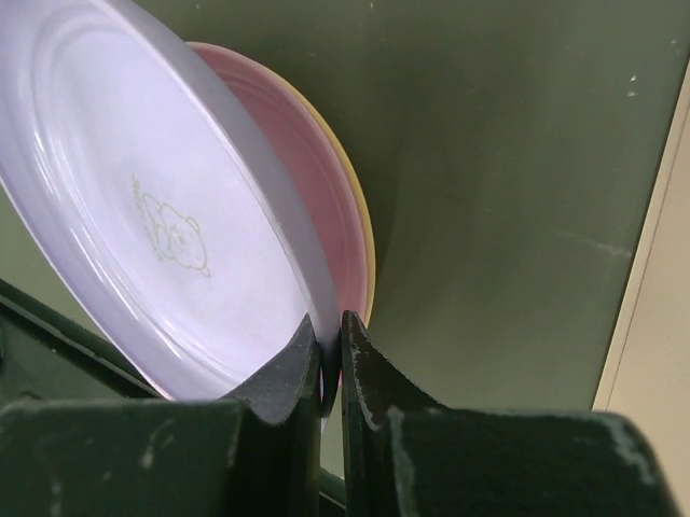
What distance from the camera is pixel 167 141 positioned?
0.140 meters

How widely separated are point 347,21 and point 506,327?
156mm

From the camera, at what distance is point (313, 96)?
20.5 centimetres

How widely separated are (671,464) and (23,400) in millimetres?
503

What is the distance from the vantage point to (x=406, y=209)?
0.198 m

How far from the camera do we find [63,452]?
31 mm

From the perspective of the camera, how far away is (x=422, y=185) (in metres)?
0.192

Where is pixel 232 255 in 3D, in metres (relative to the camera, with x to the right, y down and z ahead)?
(-0.041, -0.002, 0.154)

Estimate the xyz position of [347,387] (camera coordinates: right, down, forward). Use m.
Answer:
(0.001, 0.025, 0.085)

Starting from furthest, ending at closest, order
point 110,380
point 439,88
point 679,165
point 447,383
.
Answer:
point 110,380, point 447,383, point 439,88, point 679,165

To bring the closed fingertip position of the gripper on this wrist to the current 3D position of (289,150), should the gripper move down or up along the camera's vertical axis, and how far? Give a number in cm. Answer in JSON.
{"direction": "up", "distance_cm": 6.8}

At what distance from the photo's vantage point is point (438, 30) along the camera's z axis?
0.173 m

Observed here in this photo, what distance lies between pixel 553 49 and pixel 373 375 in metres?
0.144

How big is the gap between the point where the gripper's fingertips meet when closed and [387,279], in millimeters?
67

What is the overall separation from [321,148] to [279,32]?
0.238ft

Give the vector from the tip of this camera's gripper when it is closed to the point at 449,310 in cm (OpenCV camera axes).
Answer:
(5.3, 0.3, 5.2)

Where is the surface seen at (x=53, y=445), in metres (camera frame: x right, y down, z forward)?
(-0.022, 0.014, 0.032)

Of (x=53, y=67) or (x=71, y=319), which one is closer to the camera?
(x=53, y=67)

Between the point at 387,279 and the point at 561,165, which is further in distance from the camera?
the point at 387,279

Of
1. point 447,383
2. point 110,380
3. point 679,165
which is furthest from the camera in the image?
point 110,380

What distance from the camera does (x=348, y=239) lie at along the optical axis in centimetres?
18.1

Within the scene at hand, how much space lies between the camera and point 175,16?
0.746 ft

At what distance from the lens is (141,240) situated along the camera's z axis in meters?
0.190

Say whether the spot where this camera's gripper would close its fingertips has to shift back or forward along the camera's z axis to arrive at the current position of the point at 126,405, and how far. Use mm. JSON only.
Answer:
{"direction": "back", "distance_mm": 115}

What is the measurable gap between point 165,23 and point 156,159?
13.0 centimetres

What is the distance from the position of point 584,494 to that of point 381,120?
0.182m
